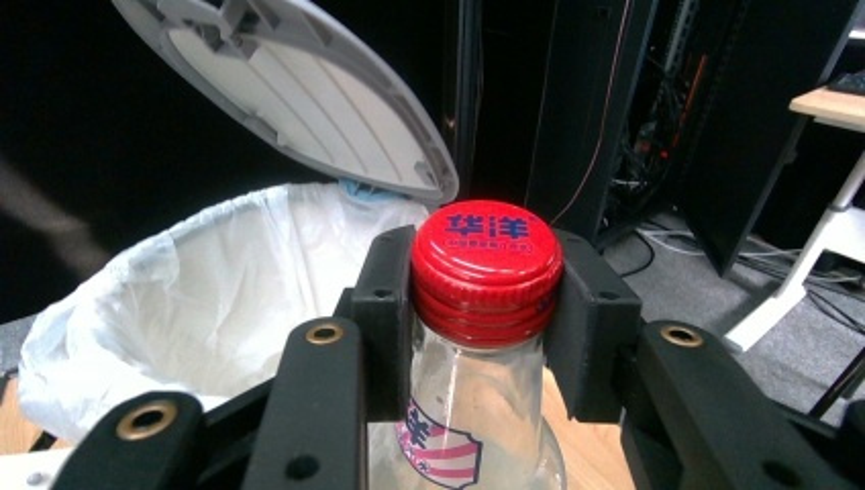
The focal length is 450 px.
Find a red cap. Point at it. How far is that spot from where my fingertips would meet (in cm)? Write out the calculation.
Where the fingertips would meet: at (466, 270), depth ≈ 11.2 cm
Red cap: at (488, 250), depth ≈ 8.6 cm
Forward = object depth − fingertip depth = 8.6 − 11.2 = -2.6 cm
Right of the fingertips ≈ 0.2 cm
Down from the fingertips ≈ -0.5 cm
Straight-line distance = √(forward² + right² + down²) = √((-2.6)² + 0.2² + (-0.5)²) = 2.7 cm
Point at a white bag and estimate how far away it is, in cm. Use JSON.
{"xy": [182, 317], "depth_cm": 32.8}
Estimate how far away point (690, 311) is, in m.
1.49
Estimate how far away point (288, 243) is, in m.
0.39
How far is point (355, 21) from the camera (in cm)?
122.6
